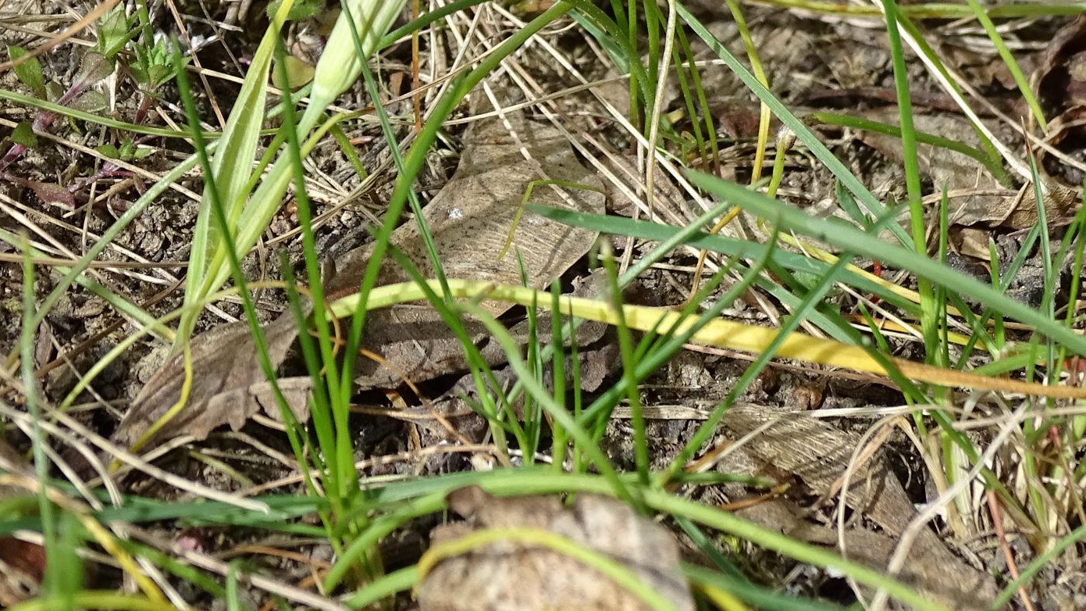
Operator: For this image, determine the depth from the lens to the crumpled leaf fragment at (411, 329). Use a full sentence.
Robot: In camera coordinates, the crumpled leaf fragment at (411, 329) has a depth of 18.5 centimeters.
